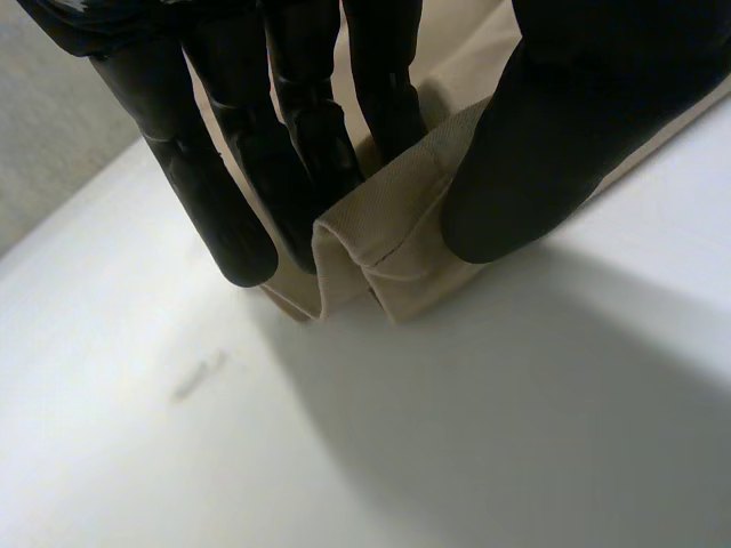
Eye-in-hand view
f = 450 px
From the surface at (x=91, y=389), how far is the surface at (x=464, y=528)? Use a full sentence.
The real-world distance between the surface at (x=91, y=389) and the surface at (x=464, y=528) is approximately 0.193 meters.
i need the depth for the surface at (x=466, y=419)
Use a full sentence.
In camera coordinates, the surface at (x=466, y=419) has a depth of 0.114 meters.
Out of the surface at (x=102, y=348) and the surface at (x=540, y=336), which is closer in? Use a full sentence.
Looking at the surface at (x=102, y=348) and the surface at (x=540, y=336), what sits nearer the lens is the surface at (x=540, y=336).
